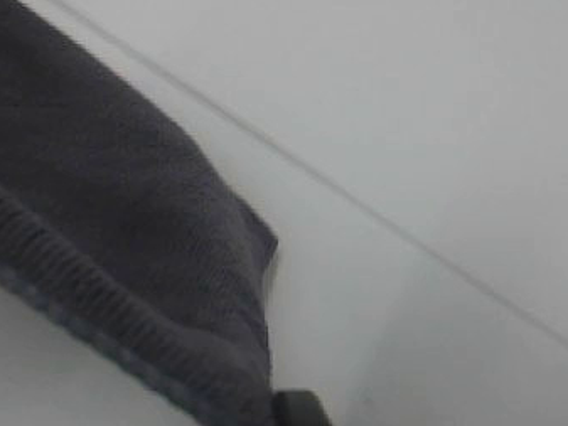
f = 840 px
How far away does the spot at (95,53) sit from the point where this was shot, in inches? Approximately 14.0 in
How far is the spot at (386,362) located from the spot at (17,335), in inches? Approximately 5.7 in
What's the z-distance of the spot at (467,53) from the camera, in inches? Approximately 17.1 in
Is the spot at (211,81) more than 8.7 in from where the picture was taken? Yes
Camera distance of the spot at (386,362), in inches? Approximately 13.4 in
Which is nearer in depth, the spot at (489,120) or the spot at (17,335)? The spot at (17,335)
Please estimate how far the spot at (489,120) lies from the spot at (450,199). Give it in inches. Approximately 2.2 in
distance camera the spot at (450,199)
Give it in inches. Approximately 15.3 in
